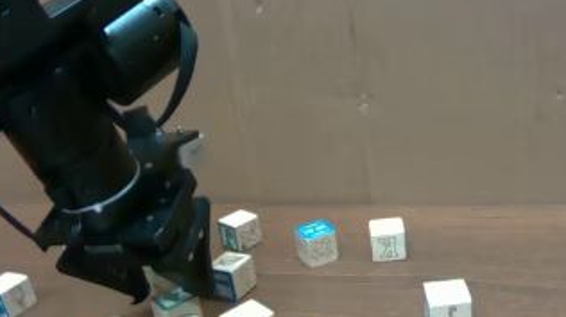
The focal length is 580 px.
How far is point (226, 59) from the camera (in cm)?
62.9
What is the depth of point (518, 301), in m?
0.444
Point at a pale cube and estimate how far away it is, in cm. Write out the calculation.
Pixel: (445, 294)
Endpoints: (425, 308), (471, 308)
Size in pixels = 471 - 425 = 46 px
Physical size ≈ 3.2 cm
Depth = focal length * physical size / size in pixels = 580 * 3.2 / 46 = 40.3 cm
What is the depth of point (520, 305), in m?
0.439
